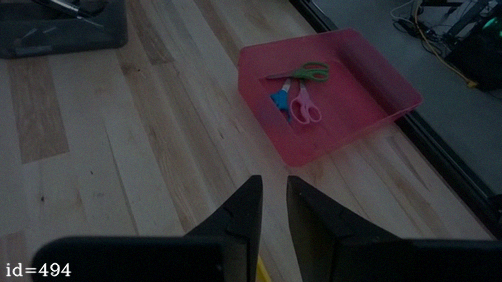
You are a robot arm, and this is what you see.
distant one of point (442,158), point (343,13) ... Point (343,13)
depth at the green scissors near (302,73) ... 17.9 inches
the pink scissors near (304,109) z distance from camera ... 16.2 inches
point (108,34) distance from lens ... 15.2 inches
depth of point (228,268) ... 1.5 inches
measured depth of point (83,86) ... 14.0 inches
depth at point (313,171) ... 14.6 inches
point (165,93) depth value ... 15.1 inches
